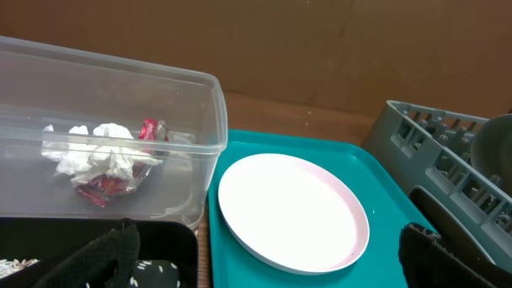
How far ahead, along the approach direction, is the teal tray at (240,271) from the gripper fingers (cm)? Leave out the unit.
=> 10.5
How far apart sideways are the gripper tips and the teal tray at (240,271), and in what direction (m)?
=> 0.027 to the left
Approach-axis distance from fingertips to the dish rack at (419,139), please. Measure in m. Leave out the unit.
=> 0.332
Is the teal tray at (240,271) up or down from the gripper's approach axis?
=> down
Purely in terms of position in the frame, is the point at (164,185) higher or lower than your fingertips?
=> higher
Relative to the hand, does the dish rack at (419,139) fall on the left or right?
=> right
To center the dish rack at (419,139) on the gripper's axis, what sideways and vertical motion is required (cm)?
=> 24.7 to the right, 12.9 down
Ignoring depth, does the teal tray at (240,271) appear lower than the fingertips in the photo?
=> yes
